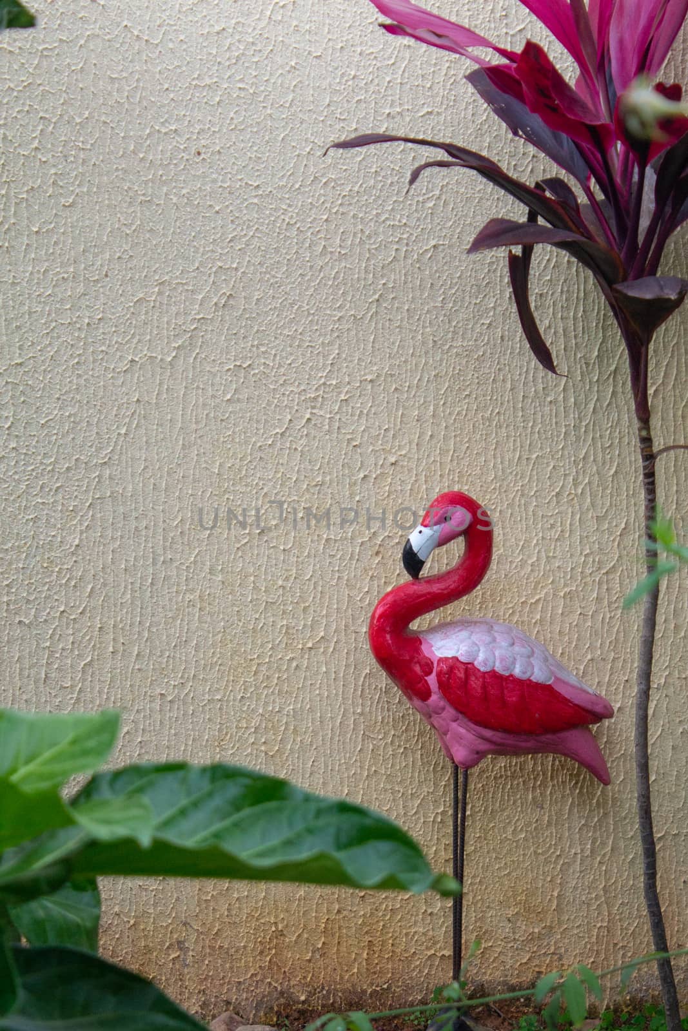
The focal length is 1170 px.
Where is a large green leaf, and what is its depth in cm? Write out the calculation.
Location: (252, 831)
Endpoints: (75, 807), (453, 884)
Apparent span = √((453 - 75)² + (884 - 807)²) = 386 px
Real span ≈ 31.6 cm
Distance = focal length × real span / apparent span = 1170 × 31.6 / 386 = 95.8 cm
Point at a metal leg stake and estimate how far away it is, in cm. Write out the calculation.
Location: (458, 868)
Endpoints: (456, 979), (458, 767)
Apparent span = √((458 - 456)² + (979 - 767)²) = 212 px
Real span ≈ 32.0 cm
Distance = focal length × real span / apparent span = 1170 × 32.0 / 212 = 176.6 cm
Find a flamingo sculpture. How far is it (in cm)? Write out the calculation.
Location: (476, 668)
Endpoints: (422, 520), (455, 977)
Apparent span = √((455 - 422)² + (977 - 520)²) = 458 px
Real span ≈ 67.0 cm
Distance = focal length × real span / apparent span = 1170 × 67.0 / 458 = 171.2 cm
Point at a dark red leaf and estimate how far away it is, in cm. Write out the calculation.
Location: (483, 170)
Endpoints: (332, 144), (617, 276)
Apparent span = √((617 - 332)² + (276 - 144)²) = 314 px
Real span ≈ 42.4 cm
Distance = focal length × real span / apparent span = 1170 × 42.4 / 314 = 158.0 cm
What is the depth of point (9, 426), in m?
1.891
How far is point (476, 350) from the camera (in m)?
1.852
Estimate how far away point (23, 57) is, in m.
1.850
